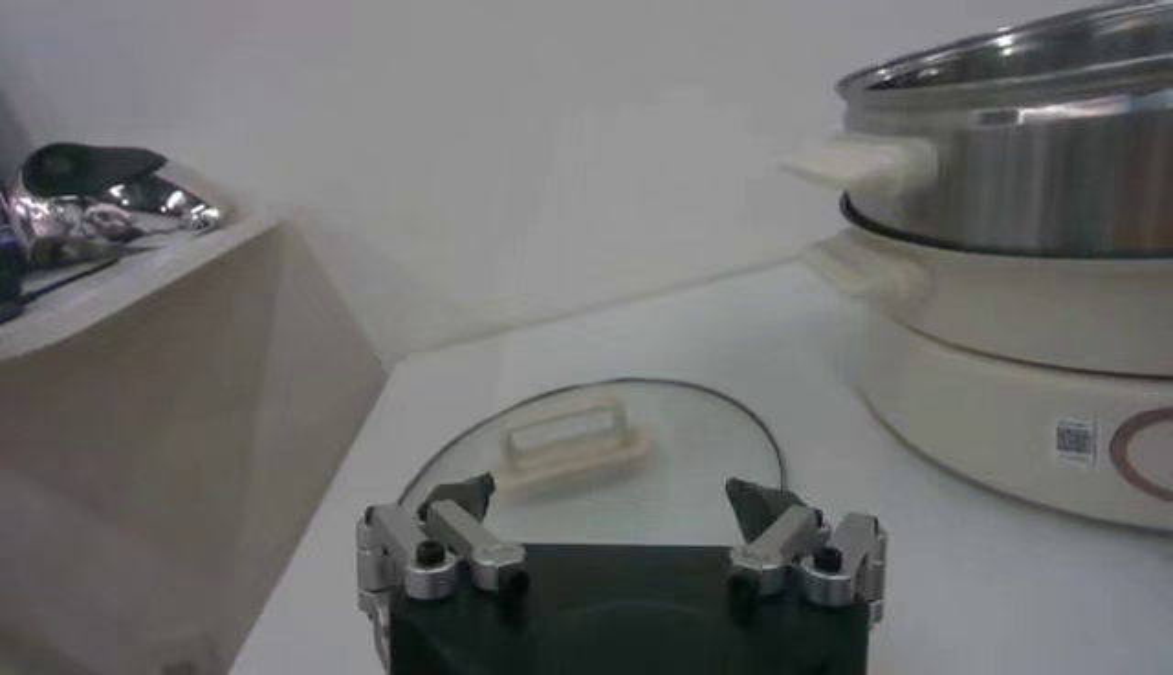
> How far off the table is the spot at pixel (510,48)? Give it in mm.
288 millimeters
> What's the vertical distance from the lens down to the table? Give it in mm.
270 millimeters
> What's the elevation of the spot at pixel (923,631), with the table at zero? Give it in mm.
0 millimeters
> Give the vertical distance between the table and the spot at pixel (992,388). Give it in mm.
75 millimeters
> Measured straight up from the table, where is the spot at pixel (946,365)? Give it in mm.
78 millimeters
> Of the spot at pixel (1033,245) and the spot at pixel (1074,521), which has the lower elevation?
the spot at pixel (1074,521)
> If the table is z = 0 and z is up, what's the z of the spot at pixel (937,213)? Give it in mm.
165 millimeters
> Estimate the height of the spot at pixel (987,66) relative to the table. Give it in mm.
199 millimeters
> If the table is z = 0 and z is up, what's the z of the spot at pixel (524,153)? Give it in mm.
187 millimeters
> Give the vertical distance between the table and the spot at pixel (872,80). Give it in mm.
211 millimeters
